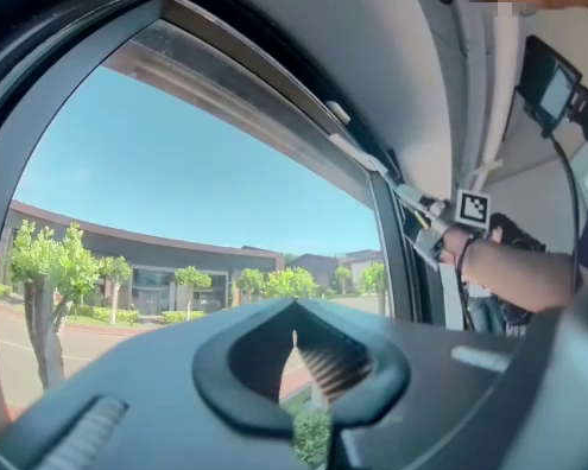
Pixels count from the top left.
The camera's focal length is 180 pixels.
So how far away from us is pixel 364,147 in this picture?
40.9 cm
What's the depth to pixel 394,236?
55.5 cm
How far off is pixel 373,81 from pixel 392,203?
39.0 cm
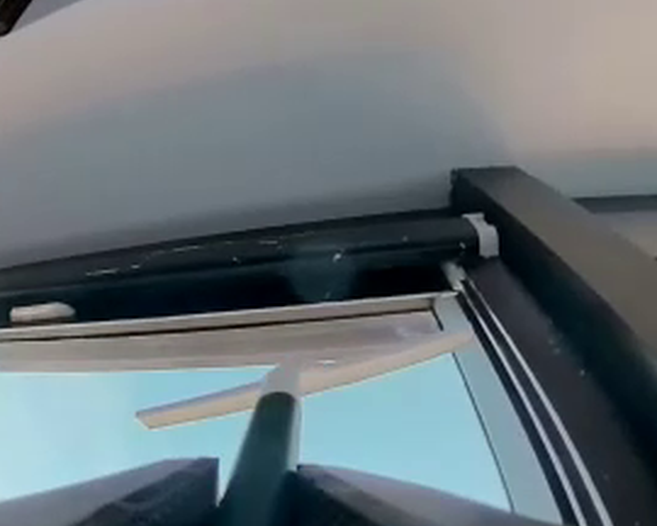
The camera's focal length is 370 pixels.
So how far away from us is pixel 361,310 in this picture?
36.6 cm
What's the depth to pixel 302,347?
36.4 cm
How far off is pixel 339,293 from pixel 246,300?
7.4 cm
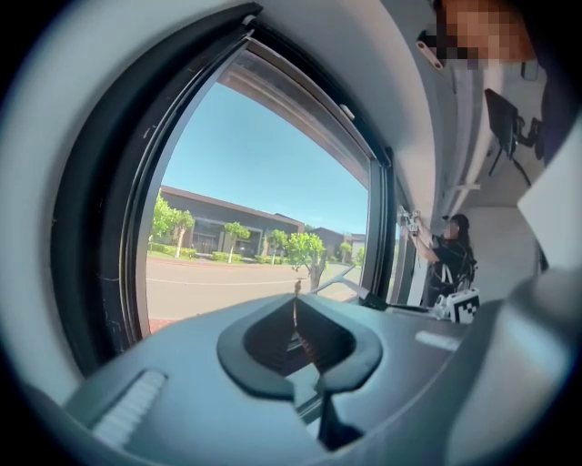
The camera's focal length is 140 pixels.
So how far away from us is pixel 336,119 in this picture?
46.5 cm
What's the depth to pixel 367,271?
57.9 cm
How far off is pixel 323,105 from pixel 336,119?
8.9 cm
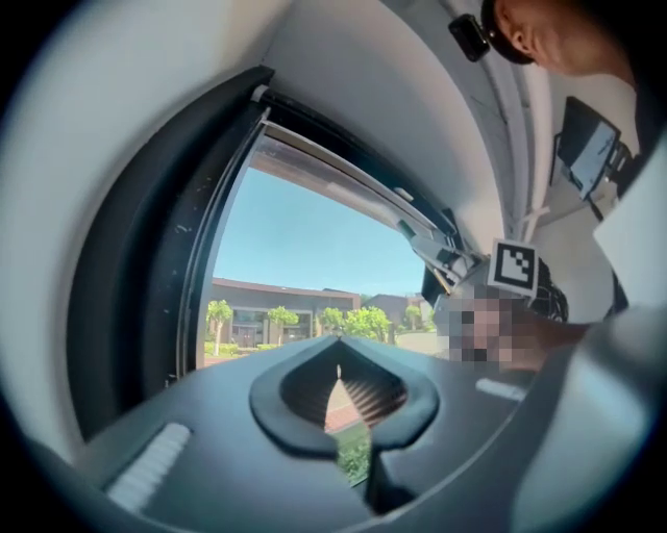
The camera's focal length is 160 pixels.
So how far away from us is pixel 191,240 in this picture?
10.2 cm
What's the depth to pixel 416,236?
23.8 cm
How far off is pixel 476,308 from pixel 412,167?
50.3 cm
